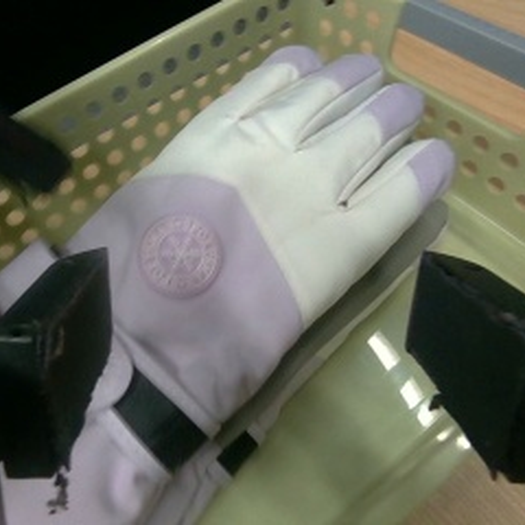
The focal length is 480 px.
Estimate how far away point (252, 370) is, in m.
0.150
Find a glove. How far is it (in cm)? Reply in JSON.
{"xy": [276, 197], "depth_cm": 17.4}
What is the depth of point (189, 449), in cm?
14.8
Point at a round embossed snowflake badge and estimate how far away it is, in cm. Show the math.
Position in the image: (180, 246)
Opposite edges: (141, 255), (222, 255)
Span in pixels = 222 - 141 = 81 px
Actual span ≈ 2.8 cm
Depth = focal length · actual span / span in pixels = 480 · 2.8 / 81 = 16.6 cm
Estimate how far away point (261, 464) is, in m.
0.192
